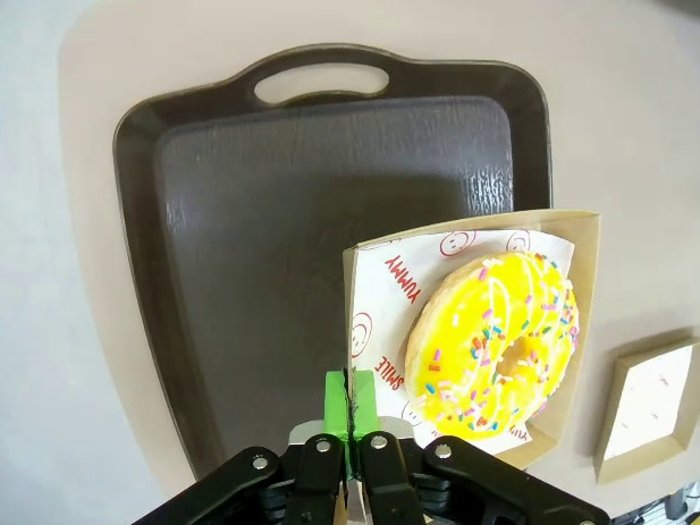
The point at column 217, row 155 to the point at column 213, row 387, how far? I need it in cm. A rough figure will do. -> 18 cm
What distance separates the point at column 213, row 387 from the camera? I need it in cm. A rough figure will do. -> 31 cm
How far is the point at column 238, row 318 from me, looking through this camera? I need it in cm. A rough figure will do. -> 29 cm
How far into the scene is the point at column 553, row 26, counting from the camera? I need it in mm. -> 240 mm
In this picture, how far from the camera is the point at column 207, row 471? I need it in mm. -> 317 mm
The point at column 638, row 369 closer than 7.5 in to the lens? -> nope
